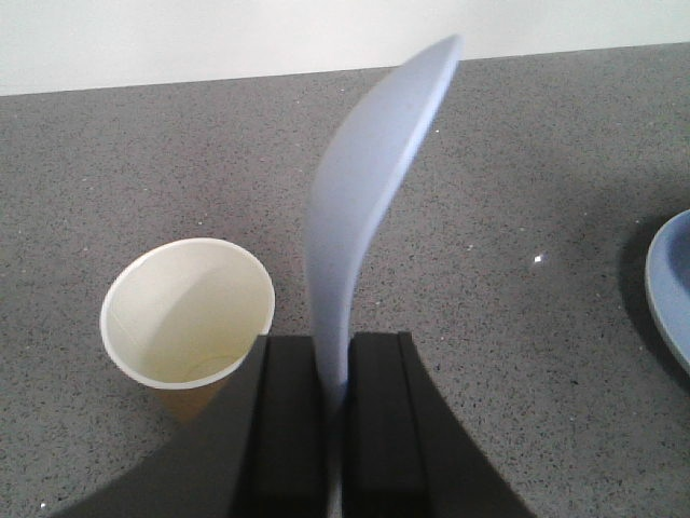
- Depth of the spot at <88, 326> from the viewer?
(A) 205 mm
(B) 51 mm
(C) 103 mm
(D) 411 mm
- D
- Depth of the spot at <539, 369> from the viewer?
(A) 248 mm
(B) 645 mm
(C) 400 mm
(D) 1040 mm
- C
- Depth of the spot at <36, 223> from the viewer?
(A) 472 mm
(B) 183 mm
(C) 293 mm
- A
- Depth of the spot at <440, 264> from the viewer?
(A) 458 mm
(B) 213 mm
(C) 99 mm
(D) 46 mm
- A
- Depth of the spot at <152, 288> from the viewer?
(A) 306 mm
(B) 168 mm
(C) 92 mm
- A
- Depth of the spot at <290, 182> from the viewer?
(A) 83 mm
(B) 152 mm
(C) 512 mm
(D) 279 mm
- C
- What depth does the camera see the spot at <416, 400> at?
(A) 177 mm
(B) 47 mm
(C) 91 mm
(D) 343 mm
- C
